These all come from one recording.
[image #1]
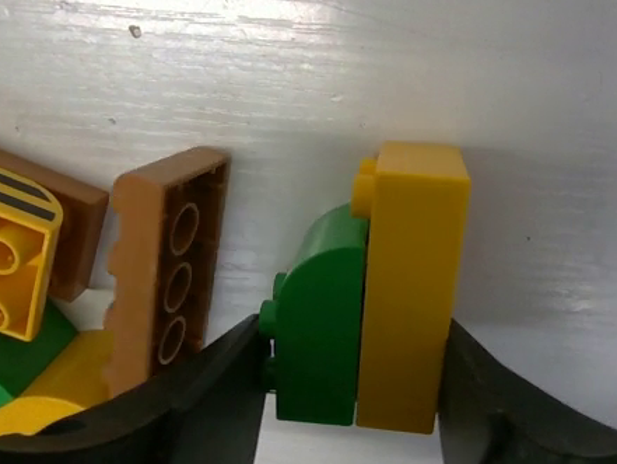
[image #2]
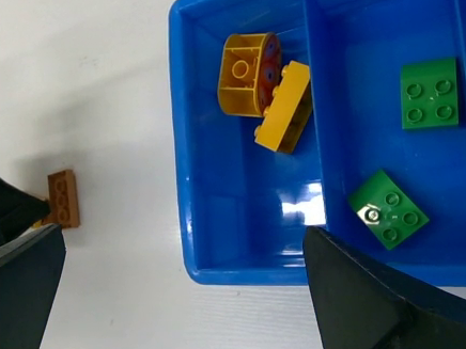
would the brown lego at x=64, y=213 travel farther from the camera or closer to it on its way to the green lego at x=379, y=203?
closer

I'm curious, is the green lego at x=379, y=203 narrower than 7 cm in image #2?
yes

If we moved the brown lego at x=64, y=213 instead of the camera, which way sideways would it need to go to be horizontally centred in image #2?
right

